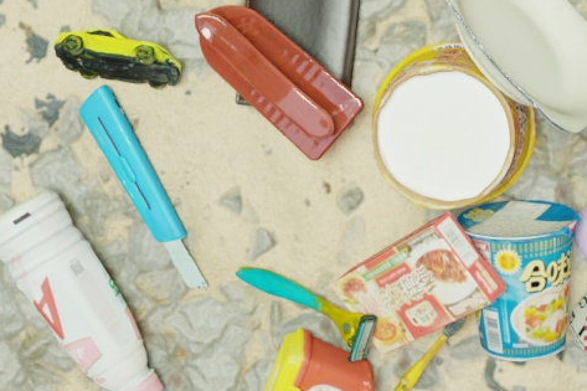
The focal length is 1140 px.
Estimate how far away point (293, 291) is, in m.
0.94
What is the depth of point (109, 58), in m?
0.93
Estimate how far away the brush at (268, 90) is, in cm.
89.9
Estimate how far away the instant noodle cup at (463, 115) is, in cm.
89.2
